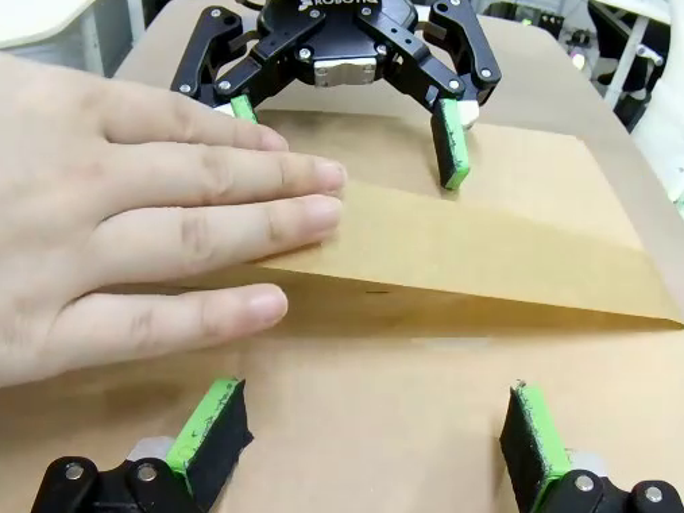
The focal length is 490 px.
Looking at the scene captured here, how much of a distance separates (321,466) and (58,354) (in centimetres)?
8.4

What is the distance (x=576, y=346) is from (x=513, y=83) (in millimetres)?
454

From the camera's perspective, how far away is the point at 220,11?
0.218 meters

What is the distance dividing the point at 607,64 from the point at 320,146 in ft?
7.688

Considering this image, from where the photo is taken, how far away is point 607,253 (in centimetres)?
19.8

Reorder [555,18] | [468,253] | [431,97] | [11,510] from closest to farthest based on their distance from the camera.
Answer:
[11,510] → [468,253] → [431,97] → [555,18]

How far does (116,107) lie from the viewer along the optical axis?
0.339ft

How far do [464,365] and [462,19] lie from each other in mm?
172

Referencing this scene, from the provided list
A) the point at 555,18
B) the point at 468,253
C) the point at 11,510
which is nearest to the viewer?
the point at 11,510

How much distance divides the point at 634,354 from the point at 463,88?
14.0 cm

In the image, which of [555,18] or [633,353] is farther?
[555,18]

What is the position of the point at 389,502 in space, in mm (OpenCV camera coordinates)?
(14, 73, 133)

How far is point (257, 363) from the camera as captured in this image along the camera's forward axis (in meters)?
0.161

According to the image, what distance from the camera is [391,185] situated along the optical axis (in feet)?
0.737

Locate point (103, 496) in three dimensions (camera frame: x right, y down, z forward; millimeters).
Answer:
(-49, 49, 84)

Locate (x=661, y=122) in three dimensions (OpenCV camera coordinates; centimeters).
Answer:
(42.7, -18.3, 54.3)

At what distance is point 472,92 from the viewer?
0.221 m

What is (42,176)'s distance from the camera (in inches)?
3.48

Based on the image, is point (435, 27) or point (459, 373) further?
point (435, 27)

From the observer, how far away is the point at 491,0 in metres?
1.365

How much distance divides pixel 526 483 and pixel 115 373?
13.3cm

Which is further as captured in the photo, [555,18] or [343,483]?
[555,18]

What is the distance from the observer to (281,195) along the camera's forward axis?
14.0 centimetres
